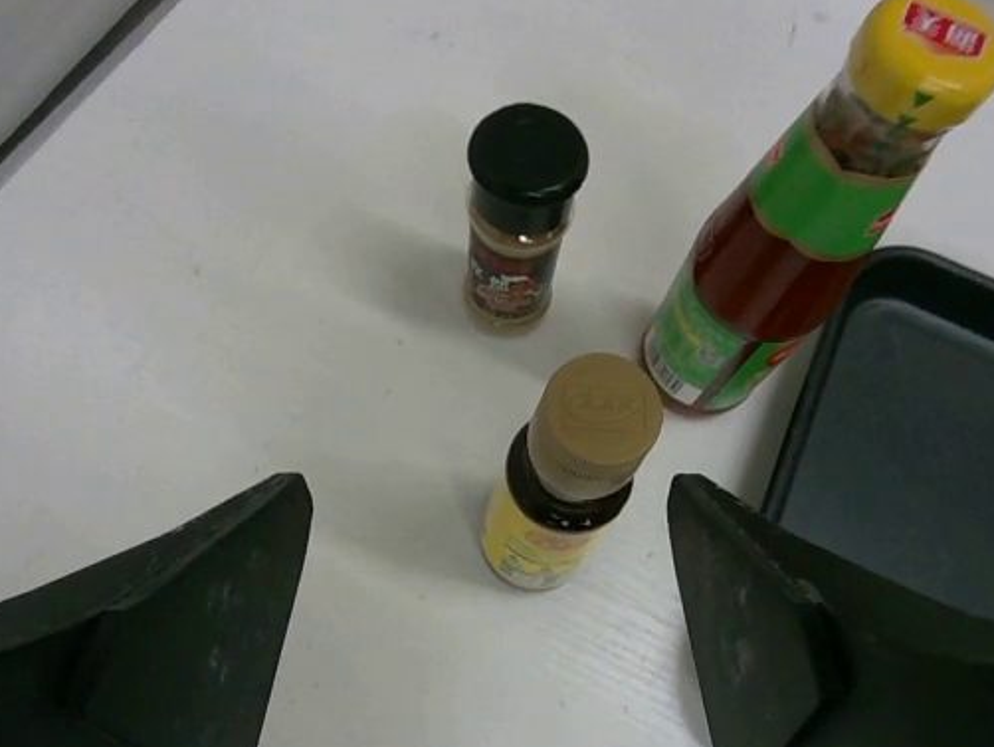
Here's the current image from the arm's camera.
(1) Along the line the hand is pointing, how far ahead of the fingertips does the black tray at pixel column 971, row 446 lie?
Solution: ~0.125 metres
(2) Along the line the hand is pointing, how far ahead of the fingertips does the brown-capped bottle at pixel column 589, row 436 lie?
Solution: ~0.023 metres
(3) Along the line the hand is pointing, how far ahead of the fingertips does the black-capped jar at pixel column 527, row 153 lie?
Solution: ~0.145 metres
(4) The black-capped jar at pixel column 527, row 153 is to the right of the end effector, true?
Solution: yes
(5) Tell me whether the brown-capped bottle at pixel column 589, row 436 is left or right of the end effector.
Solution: right
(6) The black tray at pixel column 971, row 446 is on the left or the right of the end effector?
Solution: right
